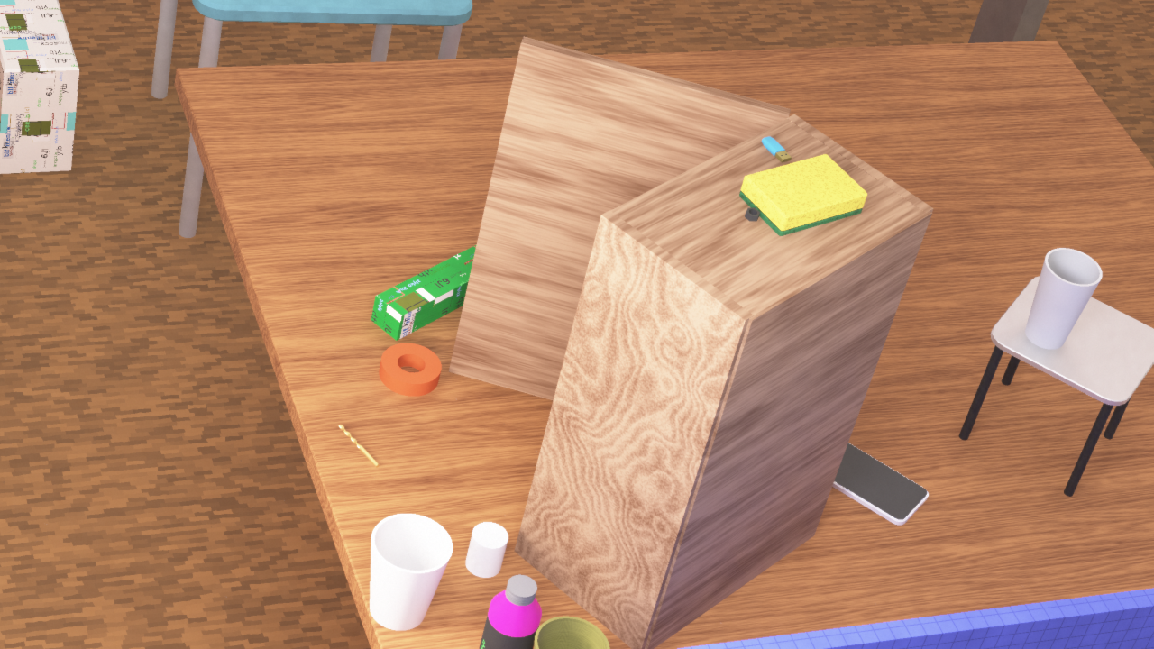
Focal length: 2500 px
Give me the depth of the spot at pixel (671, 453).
The camera is 2.45 meters from the spot at pixel (671, 453).

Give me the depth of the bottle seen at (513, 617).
The camera is 2.49 meters from the bottle seen at (513, 617).

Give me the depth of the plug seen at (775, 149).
The camera is 2.52 meters from the plug seen at (775, 149).

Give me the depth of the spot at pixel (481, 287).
The camera is 2.79 meters from the spot at pixel (481, 287).

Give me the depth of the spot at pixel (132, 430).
The camera is 3.72 meters from the spot at pixel (132, 430).

